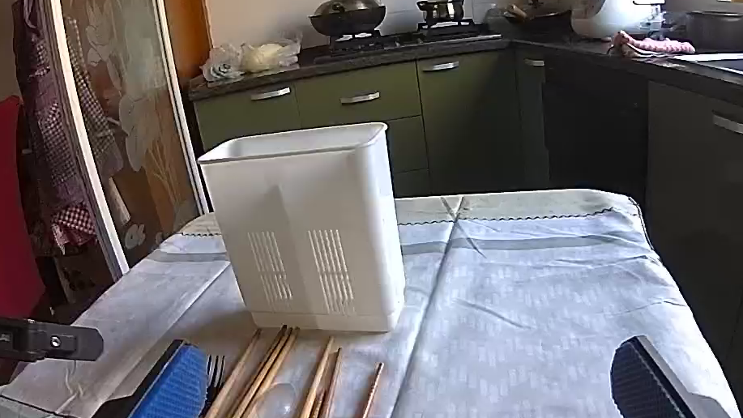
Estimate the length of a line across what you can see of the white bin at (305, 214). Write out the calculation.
Physical size ~ 16.2 cm
Edges: (291, 131), (314, 328)
Size in pixels = sqrt((314 - 291)**2 + (328 - 131)**2) = 198 px
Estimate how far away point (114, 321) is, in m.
0.448
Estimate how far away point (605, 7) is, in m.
1.429
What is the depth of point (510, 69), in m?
1.885
